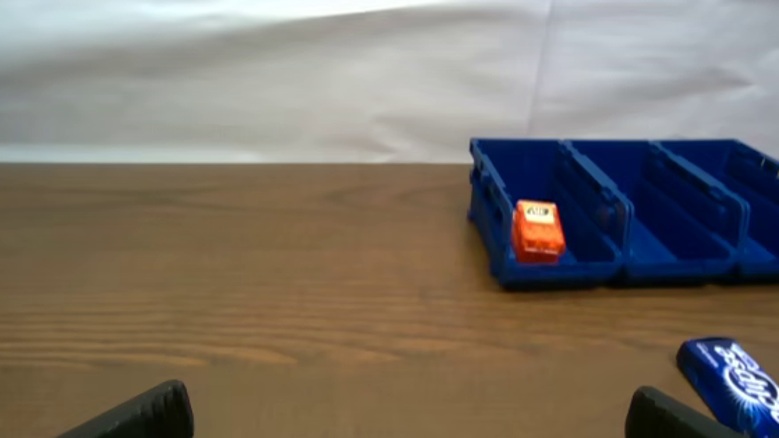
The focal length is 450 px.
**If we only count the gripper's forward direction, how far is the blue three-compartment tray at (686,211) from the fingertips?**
Around 336 millimeters to go.

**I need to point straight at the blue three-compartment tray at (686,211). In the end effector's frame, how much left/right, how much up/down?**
In the gripper frame, pointing the fingers straight at the blue three-compartment tray at (686,211) calls for a shift of 247 millimeters right and 84 millimeters down.

